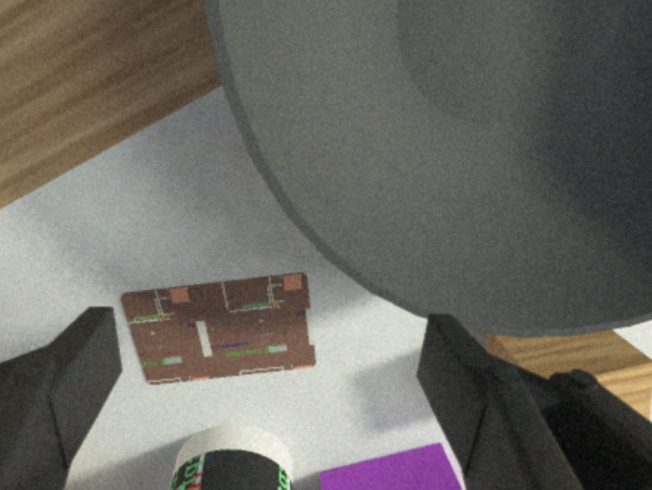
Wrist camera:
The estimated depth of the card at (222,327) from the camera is 0.182 meters.
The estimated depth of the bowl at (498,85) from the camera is 0.151 meters.
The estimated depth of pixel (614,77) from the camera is 0.154 meters.
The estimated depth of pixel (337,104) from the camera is 0.133 meters.
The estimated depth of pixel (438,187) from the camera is 0.153 meters.
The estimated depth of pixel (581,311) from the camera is 0.135 meters.
